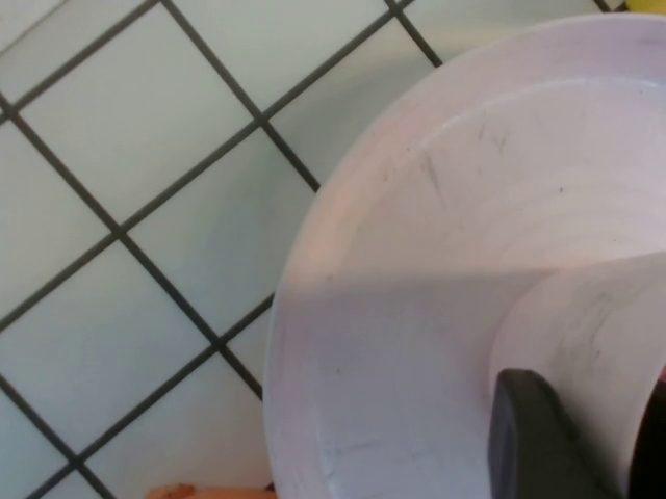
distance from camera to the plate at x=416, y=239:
20 cm.
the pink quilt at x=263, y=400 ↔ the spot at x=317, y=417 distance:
Pink quilt not visible.
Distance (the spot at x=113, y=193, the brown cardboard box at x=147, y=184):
Not in this picture.
